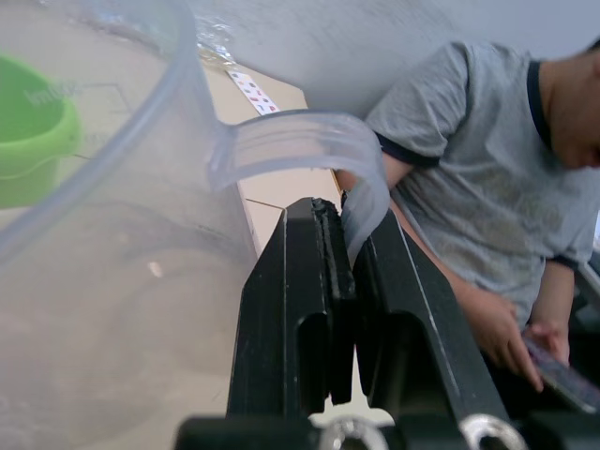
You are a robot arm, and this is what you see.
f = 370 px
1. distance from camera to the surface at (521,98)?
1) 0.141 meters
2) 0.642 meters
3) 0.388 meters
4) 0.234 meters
2
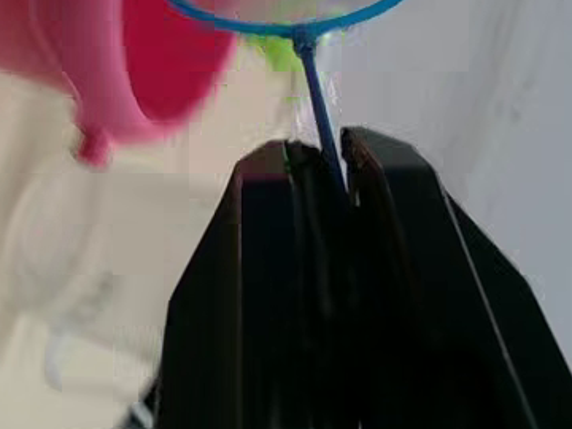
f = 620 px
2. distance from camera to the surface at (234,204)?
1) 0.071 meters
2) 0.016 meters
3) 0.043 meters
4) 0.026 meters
1
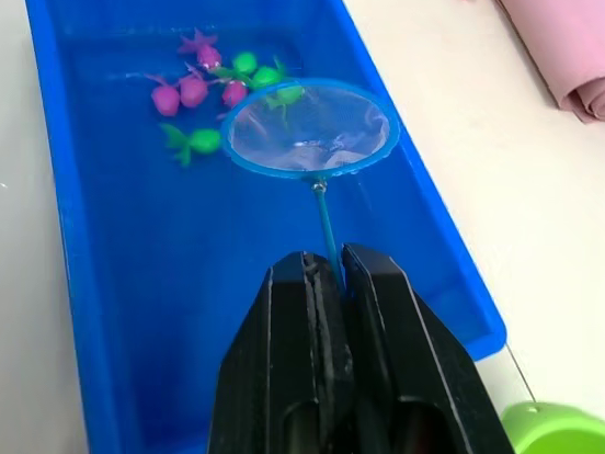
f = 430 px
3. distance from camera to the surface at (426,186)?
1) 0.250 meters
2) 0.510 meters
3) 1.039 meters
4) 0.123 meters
1
